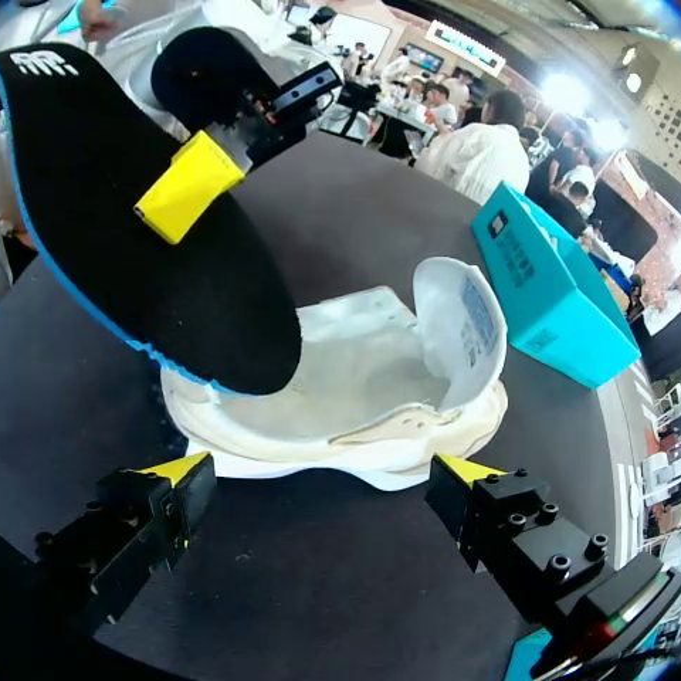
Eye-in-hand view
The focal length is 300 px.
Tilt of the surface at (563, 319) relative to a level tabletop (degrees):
89
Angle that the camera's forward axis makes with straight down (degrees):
40
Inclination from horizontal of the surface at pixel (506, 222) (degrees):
89
